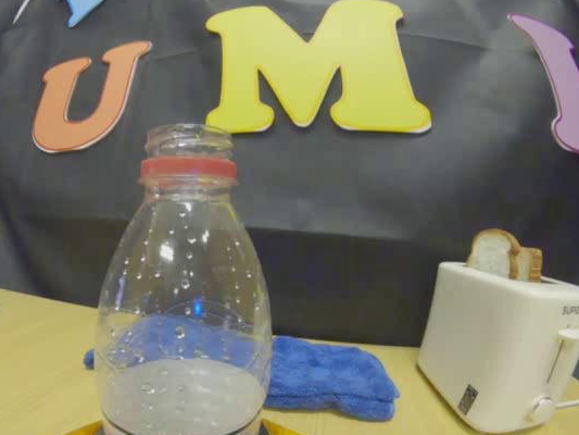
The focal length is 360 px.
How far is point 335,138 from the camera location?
1.665 feet

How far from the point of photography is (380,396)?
314 mm

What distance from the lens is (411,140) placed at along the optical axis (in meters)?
0.48

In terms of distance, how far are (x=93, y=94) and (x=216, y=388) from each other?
743 millimetres

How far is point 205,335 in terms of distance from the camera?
9.0cm

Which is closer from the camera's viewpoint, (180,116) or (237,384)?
(237,384)

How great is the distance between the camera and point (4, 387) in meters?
0.22

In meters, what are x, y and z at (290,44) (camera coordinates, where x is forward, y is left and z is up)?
(0.541, -0.026, 0.340)

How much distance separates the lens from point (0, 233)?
63.0cm

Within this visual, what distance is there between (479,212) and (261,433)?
0.47 m

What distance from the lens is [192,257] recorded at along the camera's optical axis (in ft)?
0.31

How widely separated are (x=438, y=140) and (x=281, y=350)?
40.0 cm

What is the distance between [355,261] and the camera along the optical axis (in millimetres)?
491

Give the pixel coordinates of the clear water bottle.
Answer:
(185, 362)

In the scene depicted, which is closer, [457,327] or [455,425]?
[455,425]

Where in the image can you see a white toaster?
(505,346)

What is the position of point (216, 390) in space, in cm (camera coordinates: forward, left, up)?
(8.8, 1.9, -5.7)

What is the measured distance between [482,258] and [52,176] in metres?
0.77

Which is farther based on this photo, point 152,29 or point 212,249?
point 152,29
